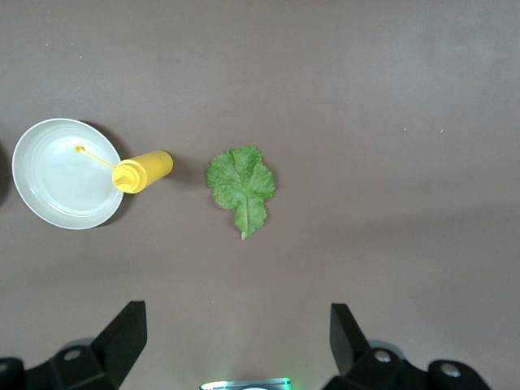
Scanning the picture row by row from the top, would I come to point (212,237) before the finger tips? Yes.
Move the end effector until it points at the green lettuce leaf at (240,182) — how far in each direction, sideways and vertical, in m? Left: 0.023 metres, up: 0.038 metres.
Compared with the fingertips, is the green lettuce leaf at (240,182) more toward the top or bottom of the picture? Top.
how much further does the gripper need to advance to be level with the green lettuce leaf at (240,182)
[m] ~0.404 metres.
